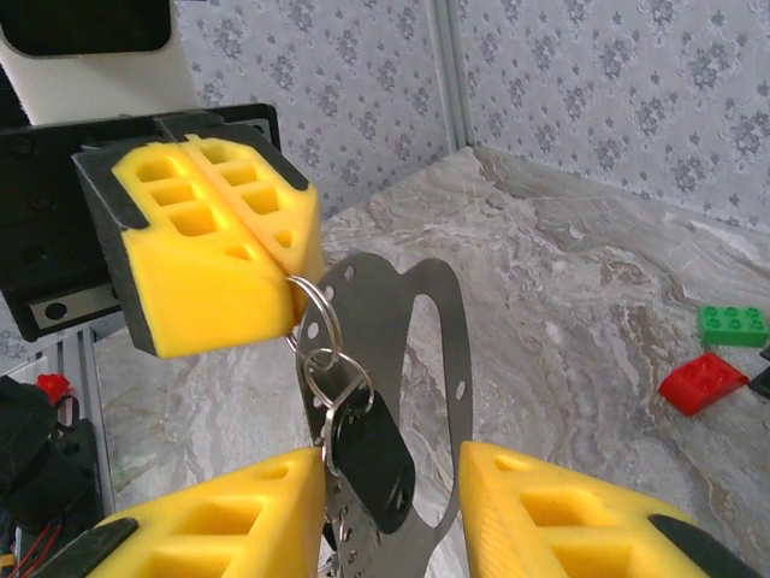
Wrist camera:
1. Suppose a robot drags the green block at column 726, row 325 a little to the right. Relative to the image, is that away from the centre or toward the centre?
away from the centre
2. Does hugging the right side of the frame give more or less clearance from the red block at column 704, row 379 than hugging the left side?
less
